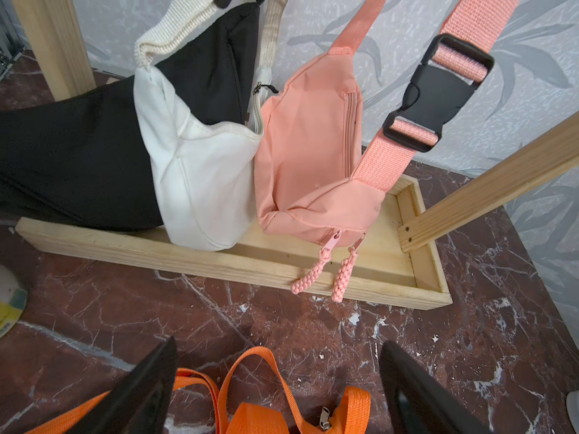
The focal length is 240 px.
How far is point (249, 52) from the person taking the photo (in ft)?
0.828

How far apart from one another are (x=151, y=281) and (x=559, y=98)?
0.886m

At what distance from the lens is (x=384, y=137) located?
0.201m

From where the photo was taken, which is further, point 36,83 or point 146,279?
point 36,83

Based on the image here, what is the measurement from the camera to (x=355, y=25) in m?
0.270

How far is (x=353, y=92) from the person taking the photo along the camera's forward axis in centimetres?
34.0

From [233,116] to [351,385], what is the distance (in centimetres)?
35.9

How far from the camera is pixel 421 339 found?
410 millimetres

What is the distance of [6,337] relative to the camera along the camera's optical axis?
22.3 cm

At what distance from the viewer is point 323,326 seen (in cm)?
35.5

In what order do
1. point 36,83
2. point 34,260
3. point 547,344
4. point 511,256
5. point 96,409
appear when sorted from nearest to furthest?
point 96,409 → point 34,260 → point 36,83 → point 547,344 → point 511,256

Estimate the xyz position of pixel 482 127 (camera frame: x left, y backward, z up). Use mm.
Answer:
(-480, -634, 210)

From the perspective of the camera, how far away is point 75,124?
8.52 inches

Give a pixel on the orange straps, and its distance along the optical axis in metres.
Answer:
(224, 397), 0.259 metres

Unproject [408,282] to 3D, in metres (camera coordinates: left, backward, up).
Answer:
(-0.211, -0.448, -0.110)

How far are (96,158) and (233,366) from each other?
246 mm

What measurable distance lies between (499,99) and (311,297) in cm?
60.1

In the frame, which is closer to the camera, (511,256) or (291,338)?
(291,338)
